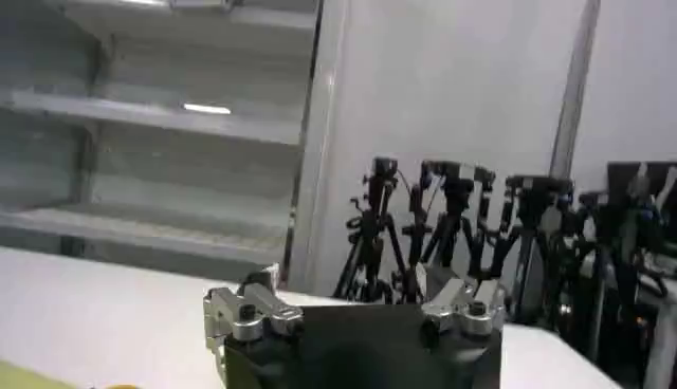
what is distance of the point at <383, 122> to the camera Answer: 1.55 m
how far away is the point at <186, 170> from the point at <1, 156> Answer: 0.54 m
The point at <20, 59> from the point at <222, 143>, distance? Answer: 0.65 m
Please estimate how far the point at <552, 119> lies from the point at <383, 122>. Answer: 0.76 m
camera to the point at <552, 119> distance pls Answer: 1.55 m
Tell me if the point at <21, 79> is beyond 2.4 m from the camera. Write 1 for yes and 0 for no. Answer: 0
